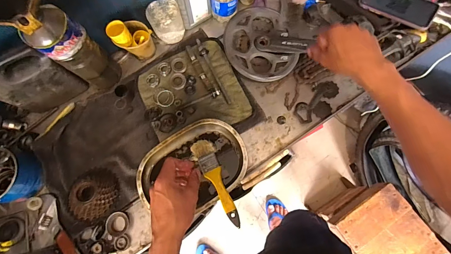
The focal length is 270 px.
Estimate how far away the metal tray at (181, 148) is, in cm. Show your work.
Opposite edges: (143, 203), (241, 137)
Real size across the view ≈ 23.8 cm
Apparent size = √((241 - 143)² + (203 - 137)²) = 118 px
Depth = focal length · real size / apparent size = 270 · 23.8 / 118 = 54.5 cm
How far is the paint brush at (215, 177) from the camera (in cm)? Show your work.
Opposite edges: (196, 141), (239, 227)
Real size across the view ≈ 18.6 cm
Apparent size = √((239 - 196)² + (227 - 141)²) = 96 px
Depth = focal length · real size / apparent size = 270 · 18.6 / 96 = 52.3 cm
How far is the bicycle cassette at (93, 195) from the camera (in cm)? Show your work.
Opposite edges: (93, 168), (93, 222)
Real size across the view ≈ 10.7 cm
Apparent size = 222 - 168 = 54 px
Depth = focal length · real size / apparent size = 270 · 10.7 / 54 = 53.5 cm
